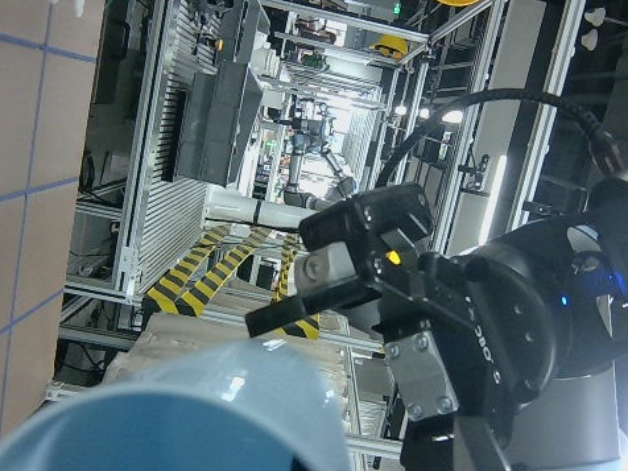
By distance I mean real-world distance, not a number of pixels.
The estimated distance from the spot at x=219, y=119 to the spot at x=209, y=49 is 33 centimetres.
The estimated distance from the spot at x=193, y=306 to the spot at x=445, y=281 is 188 centimetres.
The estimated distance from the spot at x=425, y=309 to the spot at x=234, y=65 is 193 centimetres.
